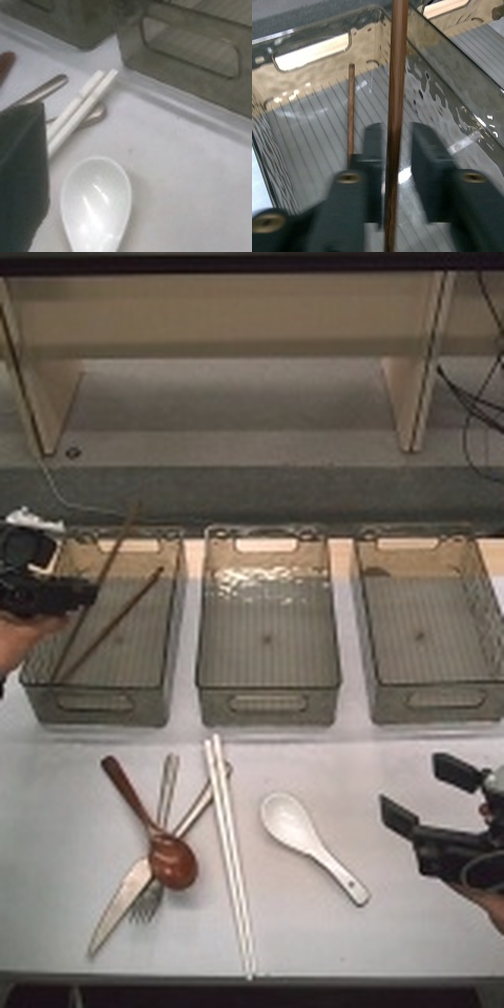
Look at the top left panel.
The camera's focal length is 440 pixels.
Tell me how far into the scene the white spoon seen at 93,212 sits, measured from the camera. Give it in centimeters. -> 26.3 centimeters
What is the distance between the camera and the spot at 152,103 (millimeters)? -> 337 millimeters
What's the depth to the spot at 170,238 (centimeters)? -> 25.2 centimeters
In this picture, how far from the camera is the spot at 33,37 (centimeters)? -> 43.1 centimeters
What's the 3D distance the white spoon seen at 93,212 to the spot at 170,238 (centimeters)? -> 4.7 centimeters
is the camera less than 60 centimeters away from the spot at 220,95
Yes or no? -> yes
